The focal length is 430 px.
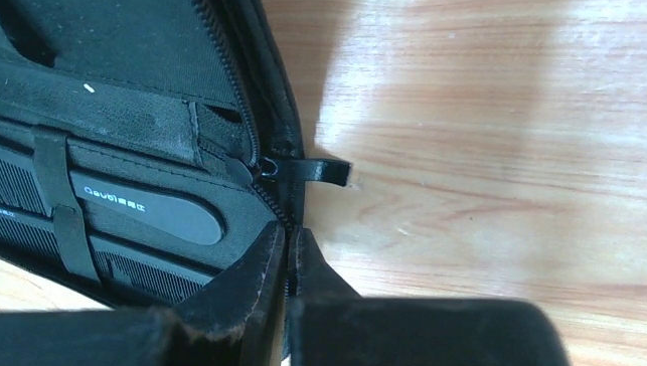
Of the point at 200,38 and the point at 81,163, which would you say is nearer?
the point at 200,38

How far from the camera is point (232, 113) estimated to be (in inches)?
4.96

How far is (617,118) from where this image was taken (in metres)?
0.10

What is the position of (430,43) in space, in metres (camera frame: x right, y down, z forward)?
(0.027, -0.035, 0.109)

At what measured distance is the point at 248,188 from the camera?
0.14 m

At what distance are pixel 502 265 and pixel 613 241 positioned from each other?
30 mm

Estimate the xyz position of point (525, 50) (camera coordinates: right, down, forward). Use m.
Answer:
(0.047, -0.031, 0.102)

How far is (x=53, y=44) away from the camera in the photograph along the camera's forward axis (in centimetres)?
13.4

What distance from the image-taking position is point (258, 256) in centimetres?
10.7

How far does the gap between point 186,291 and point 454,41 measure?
140mm

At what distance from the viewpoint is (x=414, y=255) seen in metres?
0.14

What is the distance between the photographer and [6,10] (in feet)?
0.43

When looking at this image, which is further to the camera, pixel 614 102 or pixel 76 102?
pixel 76 102

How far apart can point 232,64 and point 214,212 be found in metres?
0.06

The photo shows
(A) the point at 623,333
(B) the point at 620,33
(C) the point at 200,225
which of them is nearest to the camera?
(B) the point at 620,33

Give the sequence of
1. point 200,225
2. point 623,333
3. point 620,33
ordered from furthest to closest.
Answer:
point 200,225, point 623,333, point 620,33

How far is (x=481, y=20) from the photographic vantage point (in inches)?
4.04

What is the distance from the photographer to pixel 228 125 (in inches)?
5.10

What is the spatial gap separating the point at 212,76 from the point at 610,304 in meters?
0.13

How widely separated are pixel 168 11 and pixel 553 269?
0.13 m

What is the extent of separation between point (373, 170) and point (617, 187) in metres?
0.06

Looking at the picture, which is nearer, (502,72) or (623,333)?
(502,72)

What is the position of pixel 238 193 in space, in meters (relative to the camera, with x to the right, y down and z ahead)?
(-0.029, 0.004, 0.146)
